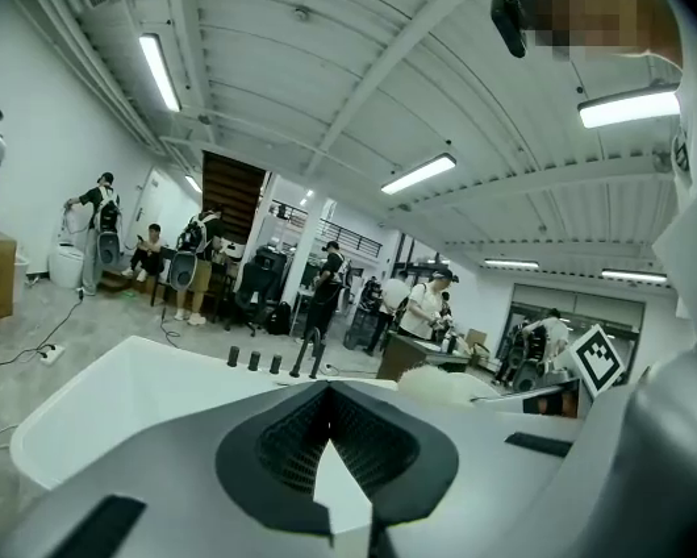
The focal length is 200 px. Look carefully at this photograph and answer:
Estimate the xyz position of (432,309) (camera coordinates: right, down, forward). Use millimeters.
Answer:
(989, 358, 2275)

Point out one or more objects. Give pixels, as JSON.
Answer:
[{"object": "tub", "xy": [103, 399]}]

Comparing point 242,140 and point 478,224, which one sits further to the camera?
point 478,224

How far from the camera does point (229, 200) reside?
363.6cm

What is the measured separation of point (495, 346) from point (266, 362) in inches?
223.47

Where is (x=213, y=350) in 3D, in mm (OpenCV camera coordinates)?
(-1388, 746, 1720)

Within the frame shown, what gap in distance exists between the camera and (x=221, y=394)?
0.69 meters

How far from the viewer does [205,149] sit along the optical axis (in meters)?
2.52

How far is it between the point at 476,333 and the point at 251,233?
6075mm

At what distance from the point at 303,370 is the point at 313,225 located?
2379 millimetres

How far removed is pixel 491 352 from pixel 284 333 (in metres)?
5.35

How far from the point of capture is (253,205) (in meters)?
3.85

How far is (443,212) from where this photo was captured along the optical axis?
3.47 metres

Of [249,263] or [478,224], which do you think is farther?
[478,224]

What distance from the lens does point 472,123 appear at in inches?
59.32

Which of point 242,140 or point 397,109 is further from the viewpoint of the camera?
point 242,140

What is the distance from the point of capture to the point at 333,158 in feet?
7.92

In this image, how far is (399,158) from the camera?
7.941 ft
